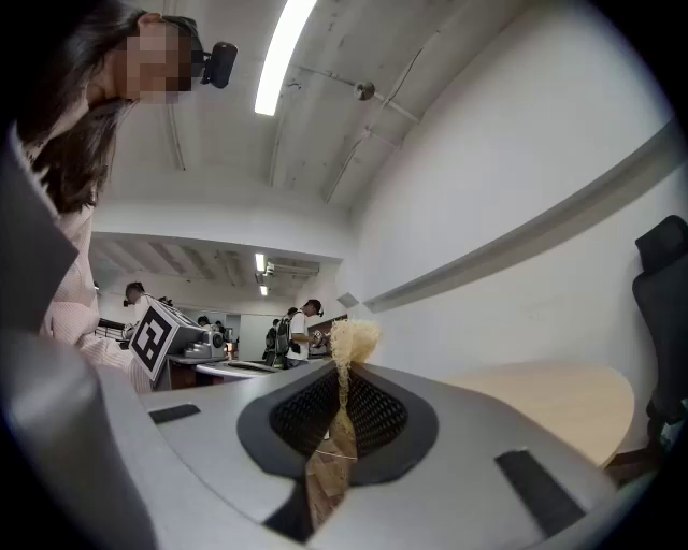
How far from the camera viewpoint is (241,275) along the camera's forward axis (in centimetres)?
550.0

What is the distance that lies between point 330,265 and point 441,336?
8.787ft

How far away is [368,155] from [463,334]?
2.075 meters

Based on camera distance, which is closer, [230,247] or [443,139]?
[443,139]

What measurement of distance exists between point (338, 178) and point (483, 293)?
206.7 centimetres

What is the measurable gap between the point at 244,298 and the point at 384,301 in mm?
5594

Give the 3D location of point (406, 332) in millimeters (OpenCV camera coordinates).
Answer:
(568, 517, 1422)

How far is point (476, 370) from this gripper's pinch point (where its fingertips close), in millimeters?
1198

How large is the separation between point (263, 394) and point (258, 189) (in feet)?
8.587

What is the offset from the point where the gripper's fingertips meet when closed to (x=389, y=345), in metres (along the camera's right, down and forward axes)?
(0.468, 0.667, 1.504)

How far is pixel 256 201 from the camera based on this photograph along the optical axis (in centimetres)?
191.7

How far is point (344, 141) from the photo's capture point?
1653mm

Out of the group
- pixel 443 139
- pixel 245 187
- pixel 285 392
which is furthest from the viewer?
pixel 245 187

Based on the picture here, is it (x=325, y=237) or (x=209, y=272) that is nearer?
(x=325, y=237)

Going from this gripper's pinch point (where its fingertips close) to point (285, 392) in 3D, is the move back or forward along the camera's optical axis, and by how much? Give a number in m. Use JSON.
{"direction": "back", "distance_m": 0.040}

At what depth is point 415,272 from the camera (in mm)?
1226

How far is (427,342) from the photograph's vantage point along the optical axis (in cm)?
119.3

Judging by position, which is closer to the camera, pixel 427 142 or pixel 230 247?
pixel 427 142

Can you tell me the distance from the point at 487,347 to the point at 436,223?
35.13 inches

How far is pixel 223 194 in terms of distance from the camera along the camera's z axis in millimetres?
1727

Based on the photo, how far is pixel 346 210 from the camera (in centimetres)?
255.6

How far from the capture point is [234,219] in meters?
1.710

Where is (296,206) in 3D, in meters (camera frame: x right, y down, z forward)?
(-0.708, -1.003, 2.154)

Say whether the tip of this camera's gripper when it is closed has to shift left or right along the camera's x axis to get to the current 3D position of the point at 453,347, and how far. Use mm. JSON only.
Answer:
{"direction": "right", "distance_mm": 764}

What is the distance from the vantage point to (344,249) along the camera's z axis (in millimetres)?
2248

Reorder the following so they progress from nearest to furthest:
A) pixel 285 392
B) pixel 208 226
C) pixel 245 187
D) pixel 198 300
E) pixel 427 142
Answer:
pixel 285 392
pixel 427 142
pixel 208 226
pixel 245 187
pixel 198 300

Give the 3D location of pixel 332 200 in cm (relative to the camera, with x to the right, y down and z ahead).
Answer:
(-20.5, -119.4, 238.0)
